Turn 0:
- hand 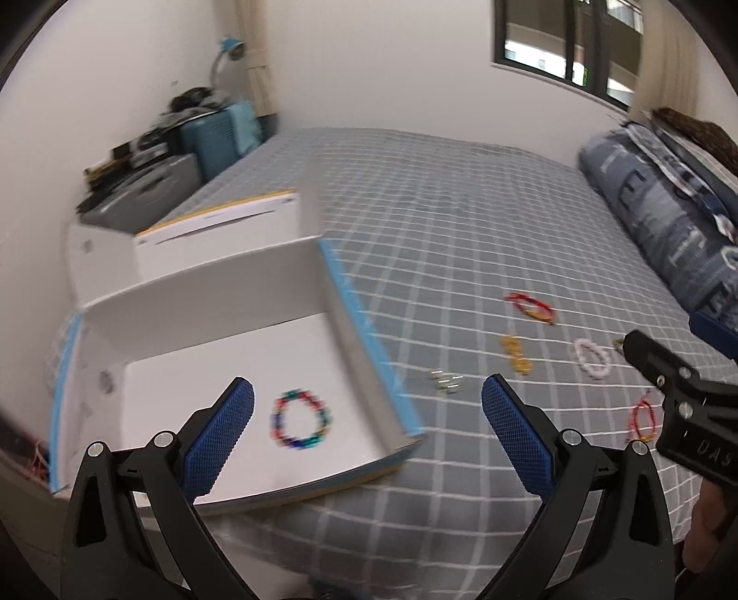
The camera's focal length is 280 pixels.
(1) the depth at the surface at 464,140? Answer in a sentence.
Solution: I'd estimate 1019 millimetres.
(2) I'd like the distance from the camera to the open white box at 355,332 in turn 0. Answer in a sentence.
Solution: The camera is 226 millimetres from the open white box at 355,332 in turn 0.
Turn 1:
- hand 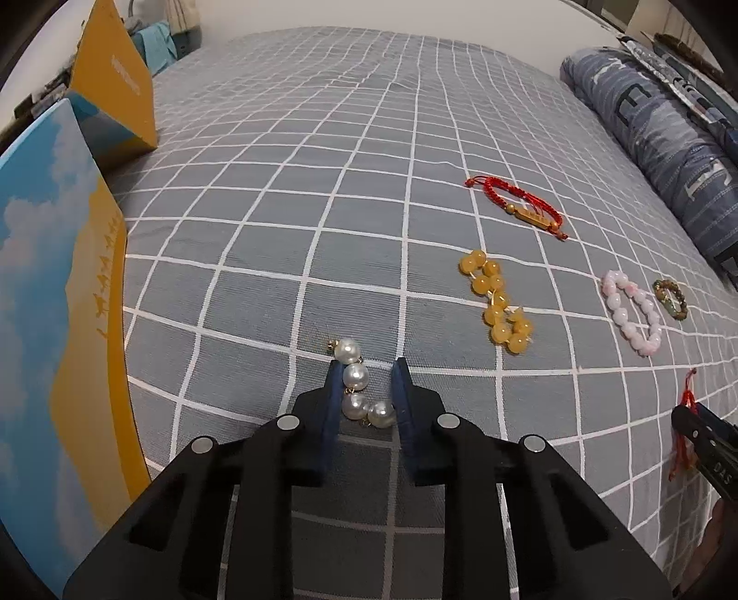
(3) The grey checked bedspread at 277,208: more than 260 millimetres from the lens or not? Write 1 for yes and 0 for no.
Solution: 0
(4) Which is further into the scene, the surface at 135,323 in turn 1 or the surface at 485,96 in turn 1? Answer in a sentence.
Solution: My answer is the surface at 485,96 in turn 1.
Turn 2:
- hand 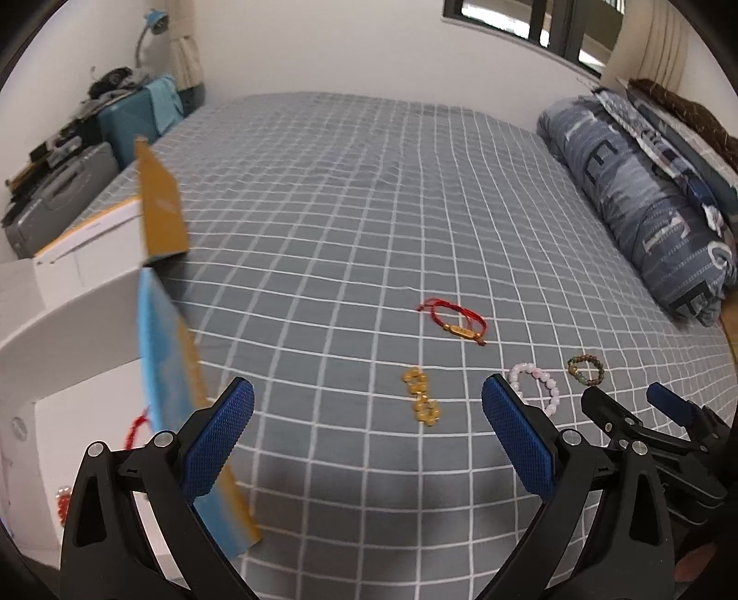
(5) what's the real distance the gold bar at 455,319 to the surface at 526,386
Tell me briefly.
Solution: ~121 millimetres
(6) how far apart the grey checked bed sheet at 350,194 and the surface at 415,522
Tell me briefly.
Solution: approx 514 millimetres
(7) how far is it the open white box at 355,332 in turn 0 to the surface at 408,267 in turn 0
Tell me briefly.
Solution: ~271 millimetres
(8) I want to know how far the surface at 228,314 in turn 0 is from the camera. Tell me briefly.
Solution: Roughly 322 millimetres.
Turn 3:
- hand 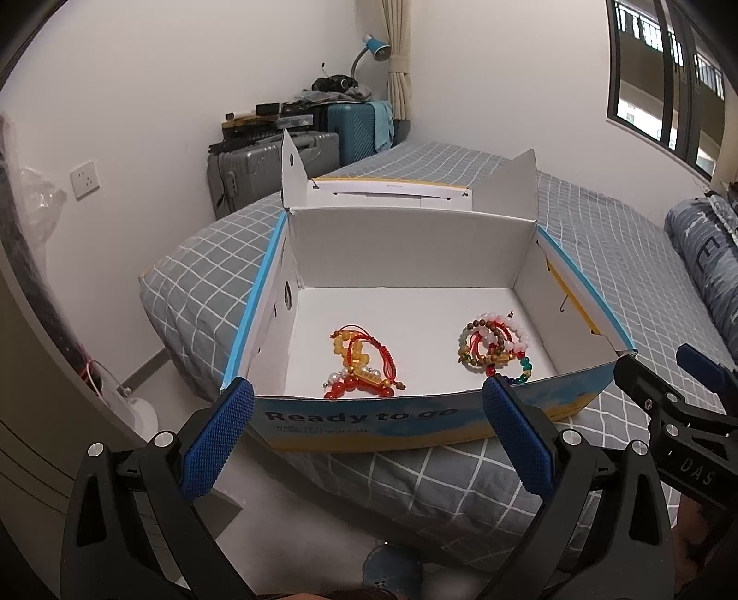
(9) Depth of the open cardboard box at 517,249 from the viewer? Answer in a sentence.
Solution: That's 357 millimetres.
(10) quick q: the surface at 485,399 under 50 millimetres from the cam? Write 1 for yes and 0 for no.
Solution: 0
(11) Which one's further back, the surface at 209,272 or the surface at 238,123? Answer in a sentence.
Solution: The surface at 238,123 is the more distant one.
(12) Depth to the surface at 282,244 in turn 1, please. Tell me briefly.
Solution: Approximately 152 millimetres.
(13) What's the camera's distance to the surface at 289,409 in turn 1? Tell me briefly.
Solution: Depth: 109 millimetres.
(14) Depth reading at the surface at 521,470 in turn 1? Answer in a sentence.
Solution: The camera is 57 millimetres from the surface at 521,470 in turn 1.
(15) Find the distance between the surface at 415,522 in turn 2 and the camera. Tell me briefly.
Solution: Maybe 190 millimetres.
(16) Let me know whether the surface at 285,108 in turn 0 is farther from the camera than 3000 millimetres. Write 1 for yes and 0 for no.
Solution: 0
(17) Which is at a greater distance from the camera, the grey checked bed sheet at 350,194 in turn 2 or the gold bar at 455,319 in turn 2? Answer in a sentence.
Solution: The grey checked bed sheet is the farther one.
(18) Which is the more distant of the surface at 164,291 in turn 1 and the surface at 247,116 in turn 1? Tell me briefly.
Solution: the surface at 247,116 in turn 1
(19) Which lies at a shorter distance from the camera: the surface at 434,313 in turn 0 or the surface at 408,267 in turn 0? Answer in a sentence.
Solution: The closer one is the surface at 434,313 in turn 0.
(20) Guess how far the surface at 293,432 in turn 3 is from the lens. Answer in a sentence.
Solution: Its depth is about 183 millimetres.
